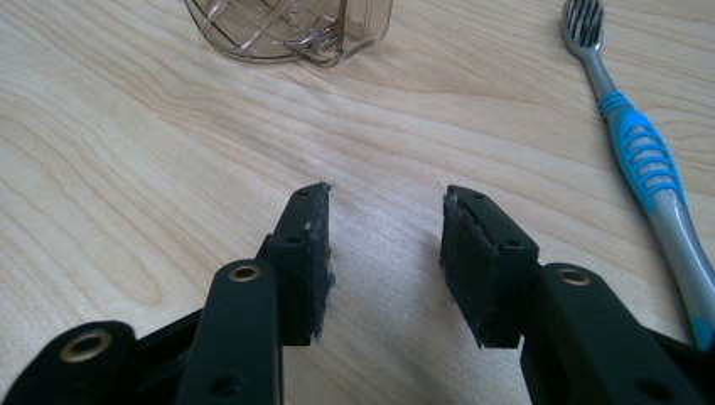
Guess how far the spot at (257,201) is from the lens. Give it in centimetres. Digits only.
11.9
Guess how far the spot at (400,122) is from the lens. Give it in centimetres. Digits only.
13.6
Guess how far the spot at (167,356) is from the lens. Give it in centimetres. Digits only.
6.3
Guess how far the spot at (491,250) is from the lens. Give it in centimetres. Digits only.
7.0
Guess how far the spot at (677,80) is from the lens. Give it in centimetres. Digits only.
14.9
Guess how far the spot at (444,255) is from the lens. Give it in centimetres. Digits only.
10.9
